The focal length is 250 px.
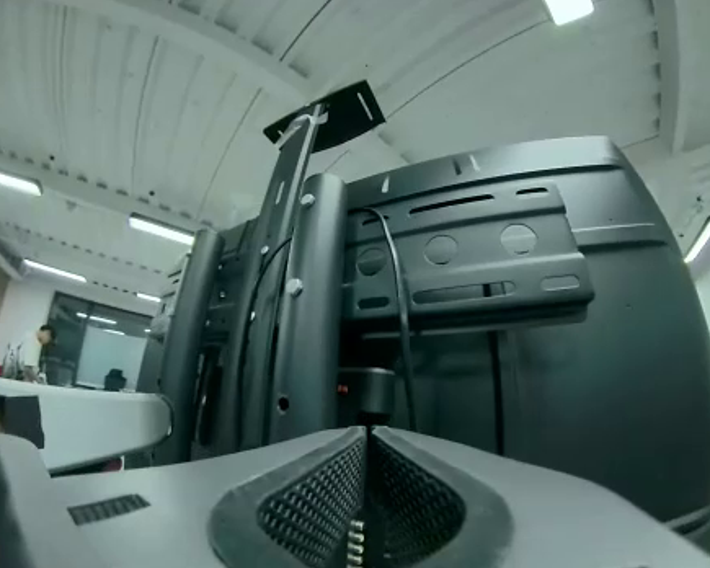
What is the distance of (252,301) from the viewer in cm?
28.2

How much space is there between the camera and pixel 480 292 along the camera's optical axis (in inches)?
7.02

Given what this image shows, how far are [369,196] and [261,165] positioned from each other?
184.0 cm

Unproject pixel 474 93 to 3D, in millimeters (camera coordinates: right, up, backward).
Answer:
(743, 1241, -1289)

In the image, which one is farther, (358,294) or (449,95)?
(449,95)

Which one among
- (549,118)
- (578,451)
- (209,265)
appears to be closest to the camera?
(578,451)

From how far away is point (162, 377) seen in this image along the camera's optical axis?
0.25m

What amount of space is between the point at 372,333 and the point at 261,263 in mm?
176

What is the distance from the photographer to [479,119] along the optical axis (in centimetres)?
145.5

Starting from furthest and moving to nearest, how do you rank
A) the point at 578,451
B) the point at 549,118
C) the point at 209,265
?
the point at 549,118 → the point at 209,265 → the point at 578,451

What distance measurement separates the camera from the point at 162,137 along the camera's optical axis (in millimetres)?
1518

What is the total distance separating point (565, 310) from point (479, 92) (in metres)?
1.80

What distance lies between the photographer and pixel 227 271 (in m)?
0.35

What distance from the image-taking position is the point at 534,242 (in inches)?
6.90

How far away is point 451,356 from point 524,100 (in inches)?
76.42

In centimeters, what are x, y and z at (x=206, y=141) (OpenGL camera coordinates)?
(-112.9, 109.5, -161.4)

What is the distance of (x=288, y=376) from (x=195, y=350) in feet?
0.66

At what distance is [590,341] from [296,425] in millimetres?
287

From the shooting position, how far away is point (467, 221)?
8.26 inches

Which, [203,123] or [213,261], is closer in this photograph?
[213,261]

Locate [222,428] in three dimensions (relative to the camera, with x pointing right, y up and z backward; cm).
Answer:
(-14.2, -15.0, -22.0)

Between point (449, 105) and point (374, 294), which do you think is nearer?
point (374, 294)

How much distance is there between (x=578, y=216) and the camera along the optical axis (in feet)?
0.82
